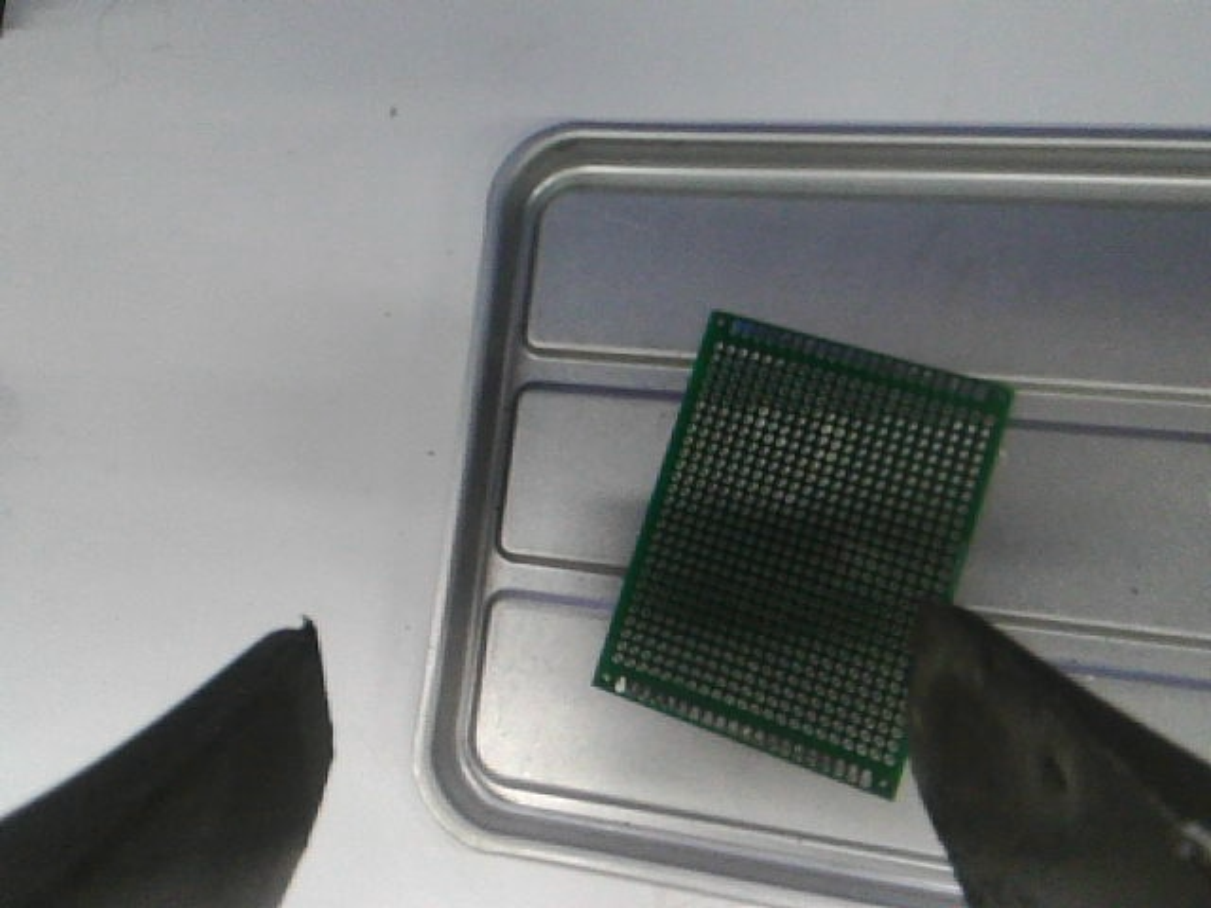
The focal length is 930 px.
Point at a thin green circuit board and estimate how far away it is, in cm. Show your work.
Pixel: (822, 483)
Edges: (742, 741), (866, 352)
Size in pixels = sqrt((866 - 742)^2 + (741 - 352)^2) = 408 px
Physical size: about 8.1 cm
Depth = focal length * physical size / size in pixels = 930 * 8.1 / 408 = 18.5 cm
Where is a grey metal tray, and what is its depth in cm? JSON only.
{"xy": [1041, 263], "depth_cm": 18.5}
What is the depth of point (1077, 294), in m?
0.183
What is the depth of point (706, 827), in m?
0.181
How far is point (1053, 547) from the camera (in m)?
0.177
